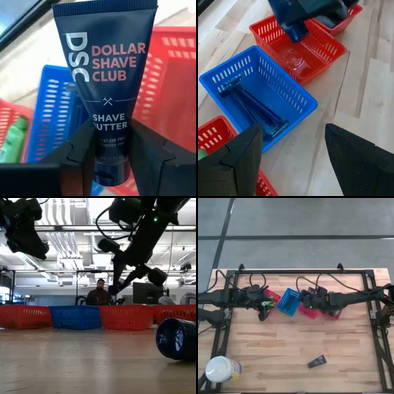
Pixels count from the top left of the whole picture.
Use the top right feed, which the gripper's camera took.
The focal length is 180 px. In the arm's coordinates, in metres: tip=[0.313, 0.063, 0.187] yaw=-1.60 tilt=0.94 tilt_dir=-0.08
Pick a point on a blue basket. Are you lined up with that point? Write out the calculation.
Blue basket: pixel (296, 97)
Going straight down, the gripper lands at: (277, 180)
Gap right in the picture: about 0.030 m
Gap up in the picture: about 0.120 m
Picture right, in the arm's axes = (cos(yaw), sin(yaw)) = (cos(-1.60), sin(-1.60)) = (-0.029, -1.000)
Picture up, in the arm's axes = (-sin(yaw), cos(yaw)) = (1.000, -0.029)
Move = gap right * picture right + gap up * picture up = 0.030 * (-0.029, -1.000) + 0.120 * (1.000, -0.029) = (0.119, -0.033) m
Goal = tip + move = (0.313, 0.063) + (0.119, -0.033) = (0.432, 0.030) m
Length of the move = sqrt(0.119^2 + (-0.033)^2) = 0.123 m
Lined up (within 0.02 m)? 0.123 >= 0.02, so no
